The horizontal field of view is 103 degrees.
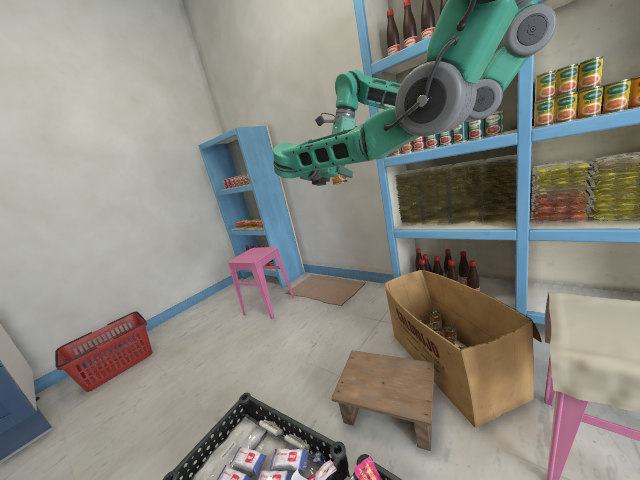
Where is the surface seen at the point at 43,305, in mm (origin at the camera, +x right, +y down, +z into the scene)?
(-1689, 400, 1549)

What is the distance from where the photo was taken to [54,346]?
62.56 inches

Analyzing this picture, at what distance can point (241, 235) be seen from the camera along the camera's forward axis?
2.502 meters

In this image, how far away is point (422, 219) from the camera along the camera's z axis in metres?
1.344

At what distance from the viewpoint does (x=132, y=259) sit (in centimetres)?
188.9

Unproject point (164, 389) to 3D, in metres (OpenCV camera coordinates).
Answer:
(-0.818, 0.787, 1.334)

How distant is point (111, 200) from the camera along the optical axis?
178.7 centimetres

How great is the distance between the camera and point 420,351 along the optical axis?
107.0 centimetres

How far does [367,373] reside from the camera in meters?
0.982

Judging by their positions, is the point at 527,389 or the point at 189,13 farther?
the point at 189,13

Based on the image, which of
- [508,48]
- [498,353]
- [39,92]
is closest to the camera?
[508,48]

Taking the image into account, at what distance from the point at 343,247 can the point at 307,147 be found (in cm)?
147.5

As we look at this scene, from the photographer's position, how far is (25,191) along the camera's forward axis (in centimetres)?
148.3

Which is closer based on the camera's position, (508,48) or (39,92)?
(508,48)

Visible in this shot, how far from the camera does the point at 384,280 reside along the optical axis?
1866mm

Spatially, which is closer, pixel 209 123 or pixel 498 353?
pixel 498 353

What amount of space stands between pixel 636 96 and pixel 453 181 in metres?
0.563

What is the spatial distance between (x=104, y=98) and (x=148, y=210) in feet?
2.598

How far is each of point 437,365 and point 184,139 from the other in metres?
2.391

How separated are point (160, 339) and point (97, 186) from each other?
1143 mm

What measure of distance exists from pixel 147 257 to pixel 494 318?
2.244m

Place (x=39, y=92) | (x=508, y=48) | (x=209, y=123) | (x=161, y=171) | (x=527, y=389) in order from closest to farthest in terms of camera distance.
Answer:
(x=508, y=48)
(x=527, y=389)
(x=39, y=92)
(x=161, y=171)
(x=209, y=123)

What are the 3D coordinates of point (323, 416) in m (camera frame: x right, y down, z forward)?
(0.014, 0.699, 1.004)
